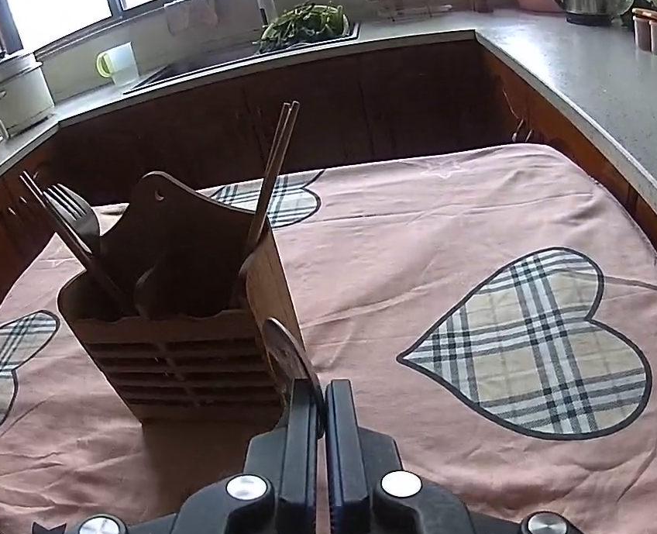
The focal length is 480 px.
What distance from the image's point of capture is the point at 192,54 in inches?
71.67

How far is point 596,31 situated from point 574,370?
1.171m

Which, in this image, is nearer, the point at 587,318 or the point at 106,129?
the point at 587,318

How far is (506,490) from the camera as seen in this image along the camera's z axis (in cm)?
26.0

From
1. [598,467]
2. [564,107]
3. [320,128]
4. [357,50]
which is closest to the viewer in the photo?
[598,467]

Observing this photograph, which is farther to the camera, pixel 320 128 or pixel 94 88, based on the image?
pixel 94 88

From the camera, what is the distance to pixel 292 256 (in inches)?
20.72

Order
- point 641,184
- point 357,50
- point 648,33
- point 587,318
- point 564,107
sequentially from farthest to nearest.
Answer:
1. point 357,50
2. point 648,33
3. point 564,107
4. point 641,184
5. point 587,318

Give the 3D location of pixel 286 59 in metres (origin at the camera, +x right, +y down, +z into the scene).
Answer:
(-0.122, -0.614, 1.315)

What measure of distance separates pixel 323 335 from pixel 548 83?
2.007ft

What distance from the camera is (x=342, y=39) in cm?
133.5

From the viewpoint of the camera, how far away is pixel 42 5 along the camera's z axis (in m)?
1.887

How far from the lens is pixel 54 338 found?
485mm

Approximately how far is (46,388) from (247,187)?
1.343 feet

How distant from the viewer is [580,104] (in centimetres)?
60.8

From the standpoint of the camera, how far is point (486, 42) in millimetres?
1093

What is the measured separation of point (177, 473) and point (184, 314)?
124 millimetres

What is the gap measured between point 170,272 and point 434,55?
1.211 meters

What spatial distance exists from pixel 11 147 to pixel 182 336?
152.6 centimetres

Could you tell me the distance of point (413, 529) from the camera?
7.0 centimetres

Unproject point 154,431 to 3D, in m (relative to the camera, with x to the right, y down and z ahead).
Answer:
(-0.142, 0.135, 0.358)

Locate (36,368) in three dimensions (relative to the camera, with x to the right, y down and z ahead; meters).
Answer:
(-0.319, 0.111, 0.444)

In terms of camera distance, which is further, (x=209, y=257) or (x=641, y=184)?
(x=641, y=184)
